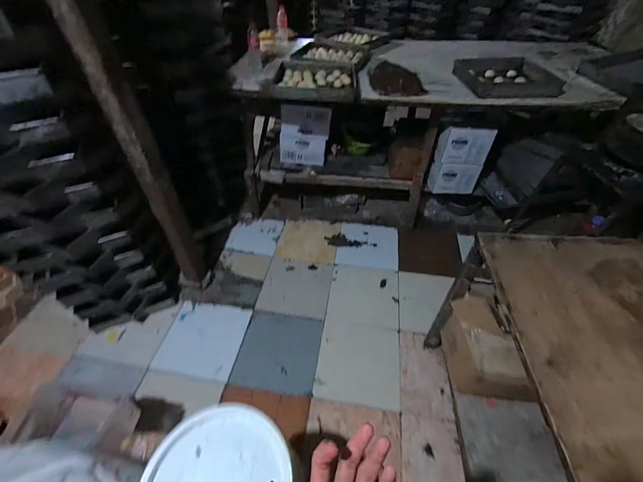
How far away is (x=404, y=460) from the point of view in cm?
125.4

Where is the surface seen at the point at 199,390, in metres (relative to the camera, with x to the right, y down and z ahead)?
(-0.595, 0.729, 1.510)

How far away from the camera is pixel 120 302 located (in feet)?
5.224

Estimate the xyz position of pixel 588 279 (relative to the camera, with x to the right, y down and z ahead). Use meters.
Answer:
(0.764, 0.111, 0.888)

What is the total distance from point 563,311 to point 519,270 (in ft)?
0.498

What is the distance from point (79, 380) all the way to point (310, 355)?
3.803ft

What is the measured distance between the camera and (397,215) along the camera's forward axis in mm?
2218

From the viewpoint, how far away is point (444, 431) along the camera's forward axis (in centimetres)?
131.7

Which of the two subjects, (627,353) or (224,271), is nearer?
(627,353)

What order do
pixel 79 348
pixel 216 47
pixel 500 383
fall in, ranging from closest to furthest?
pixel 500 383, pixel 79 348, pixel 216 47

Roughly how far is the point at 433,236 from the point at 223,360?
5.721 feet

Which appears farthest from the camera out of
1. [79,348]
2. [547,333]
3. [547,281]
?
[79,348]

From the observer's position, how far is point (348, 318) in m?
1.724

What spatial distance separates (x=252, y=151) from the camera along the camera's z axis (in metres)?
2.118

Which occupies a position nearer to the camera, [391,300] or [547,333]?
[547,333]

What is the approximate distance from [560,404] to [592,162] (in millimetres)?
1624

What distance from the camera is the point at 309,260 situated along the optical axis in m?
2.025

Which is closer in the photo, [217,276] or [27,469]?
[27,469]

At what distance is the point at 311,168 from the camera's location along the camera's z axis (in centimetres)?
219.3

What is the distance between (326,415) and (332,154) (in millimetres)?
1613

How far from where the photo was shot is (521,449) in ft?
3.405

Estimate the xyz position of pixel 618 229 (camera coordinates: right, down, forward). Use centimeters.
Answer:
(142.4, -5.4, 148.8)

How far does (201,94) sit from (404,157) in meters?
1.516
